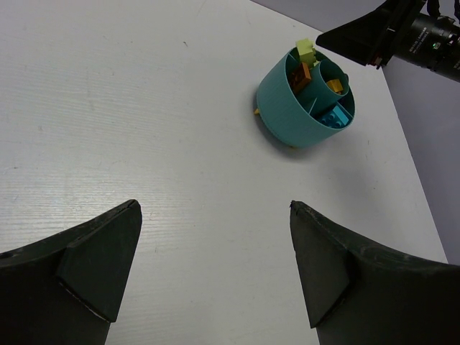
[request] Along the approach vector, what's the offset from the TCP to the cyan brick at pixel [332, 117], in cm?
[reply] roughly 27.1 cm
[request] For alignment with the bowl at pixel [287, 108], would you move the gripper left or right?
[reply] right
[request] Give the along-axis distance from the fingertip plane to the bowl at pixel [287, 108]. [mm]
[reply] roughly 261 mm
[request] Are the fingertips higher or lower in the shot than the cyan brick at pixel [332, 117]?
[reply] lower
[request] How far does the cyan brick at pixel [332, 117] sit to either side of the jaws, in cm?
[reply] right: 17.3 cm
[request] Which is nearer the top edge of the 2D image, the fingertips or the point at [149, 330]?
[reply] the fingertips
